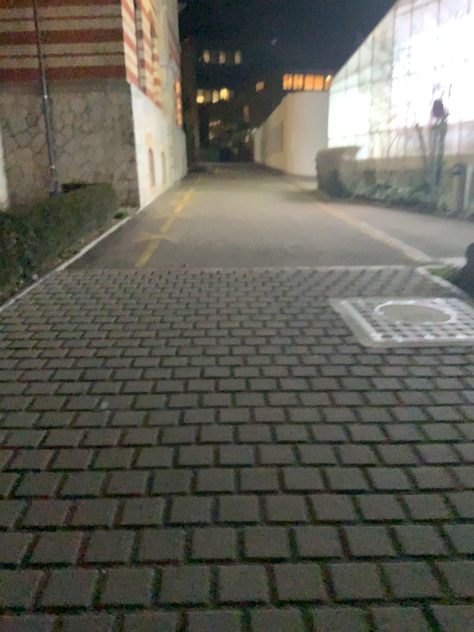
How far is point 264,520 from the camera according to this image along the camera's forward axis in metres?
2.14

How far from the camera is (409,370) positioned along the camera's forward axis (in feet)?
11.8

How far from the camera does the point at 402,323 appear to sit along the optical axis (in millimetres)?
4520

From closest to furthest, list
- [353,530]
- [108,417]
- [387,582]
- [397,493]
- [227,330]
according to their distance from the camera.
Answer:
[387,582] → [353,530] → [397,493] → [108,417] → [227,330]

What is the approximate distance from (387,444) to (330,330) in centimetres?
172

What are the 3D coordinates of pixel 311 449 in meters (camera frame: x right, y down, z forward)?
(0.38, 0.70, 2.66)

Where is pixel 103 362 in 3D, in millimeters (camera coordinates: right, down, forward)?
(-922, 376, 3693)

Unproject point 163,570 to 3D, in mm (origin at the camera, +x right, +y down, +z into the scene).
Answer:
(-260, 929, 1884)

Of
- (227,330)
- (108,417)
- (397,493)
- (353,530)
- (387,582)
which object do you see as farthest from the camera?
(227,330)

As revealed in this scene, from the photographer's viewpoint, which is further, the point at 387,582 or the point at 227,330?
the point at 227,330

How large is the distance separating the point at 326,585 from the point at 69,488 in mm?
1172

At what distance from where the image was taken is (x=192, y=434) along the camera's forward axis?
110 inches

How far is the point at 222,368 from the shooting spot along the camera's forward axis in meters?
3.63

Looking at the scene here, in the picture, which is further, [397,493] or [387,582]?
[397,493]

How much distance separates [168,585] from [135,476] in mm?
667

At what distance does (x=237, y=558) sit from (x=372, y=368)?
2001 millimetres

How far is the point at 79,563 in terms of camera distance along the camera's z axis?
1920mm

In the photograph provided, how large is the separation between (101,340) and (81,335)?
217 mm

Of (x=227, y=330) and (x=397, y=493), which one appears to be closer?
(x=397, y=493)

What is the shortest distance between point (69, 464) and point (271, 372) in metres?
1.50

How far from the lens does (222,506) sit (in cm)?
223

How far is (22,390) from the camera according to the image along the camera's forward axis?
10.8 ft

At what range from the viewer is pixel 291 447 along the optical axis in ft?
8.81
